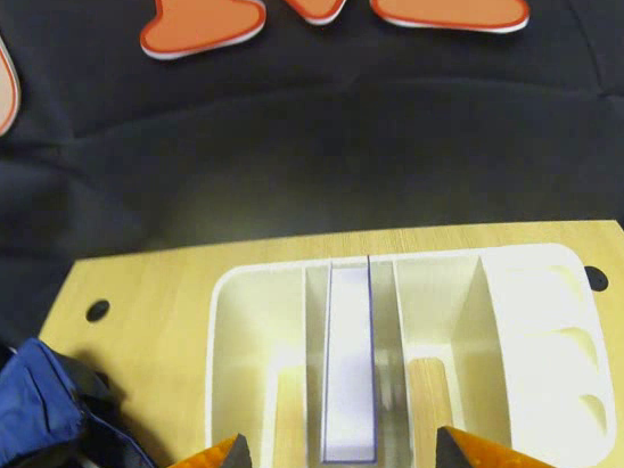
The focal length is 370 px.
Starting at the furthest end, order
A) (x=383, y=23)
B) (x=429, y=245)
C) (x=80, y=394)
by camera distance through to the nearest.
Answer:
(x=429, y=245)
(x=80, y=394)
(x=383, y=23)

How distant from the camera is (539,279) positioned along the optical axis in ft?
0.878

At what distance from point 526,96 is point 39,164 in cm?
61.6

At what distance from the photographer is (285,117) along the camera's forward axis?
370 mm

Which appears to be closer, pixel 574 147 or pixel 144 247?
pixel 574 147

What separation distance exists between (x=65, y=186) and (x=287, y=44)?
15.07 inches

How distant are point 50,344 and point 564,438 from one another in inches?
30.18

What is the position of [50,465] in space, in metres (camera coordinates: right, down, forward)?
(-0.314, 0.284, 0.253)

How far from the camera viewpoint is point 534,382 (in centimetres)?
22.2

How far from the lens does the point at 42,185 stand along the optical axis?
0.436m

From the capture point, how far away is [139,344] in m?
0.492

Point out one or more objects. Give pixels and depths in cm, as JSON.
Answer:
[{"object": "bookshelf", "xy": [540, 354], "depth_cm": 23.3}]

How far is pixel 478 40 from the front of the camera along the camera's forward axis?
0.271m

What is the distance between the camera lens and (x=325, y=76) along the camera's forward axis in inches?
12.80

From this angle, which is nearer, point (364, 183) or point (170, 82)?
point (170, 82)

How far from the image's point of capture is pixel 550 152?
37.8cm

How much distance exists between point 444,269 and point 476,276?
0.031 metres

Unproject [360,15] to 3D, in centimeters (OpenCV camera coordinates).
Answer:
(3.9, -22.0, 26.3)
